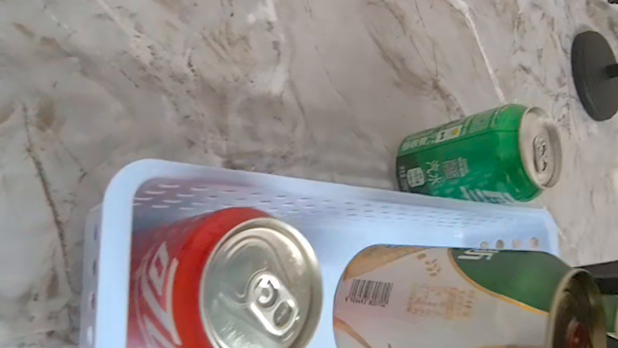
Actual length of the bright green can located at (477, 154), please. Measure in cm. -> about 11.9 cm
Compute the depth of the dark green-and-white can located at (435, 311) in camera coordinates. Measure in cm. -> about 22.1 cm
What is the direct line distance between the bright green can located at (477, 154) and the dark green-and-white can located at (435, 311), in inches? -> about 6.4 in
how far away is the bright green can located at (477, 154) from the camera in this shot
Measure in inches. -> about 14.3 in
